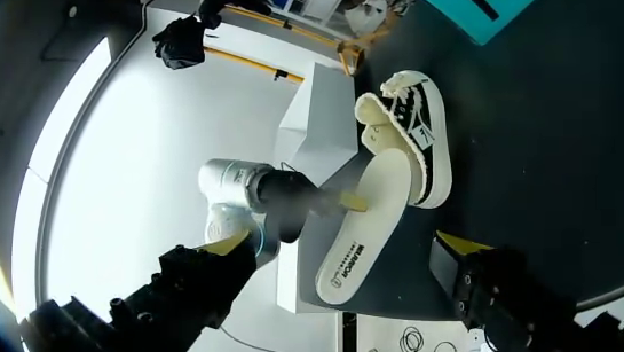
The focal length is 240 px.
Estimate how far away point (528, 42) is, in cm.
23.8
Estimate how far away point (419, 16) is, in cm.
50.2
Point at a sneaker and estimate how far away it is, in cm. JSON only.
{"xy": [405, 119], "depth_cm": 33.7}
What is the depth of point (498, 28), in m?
0.281
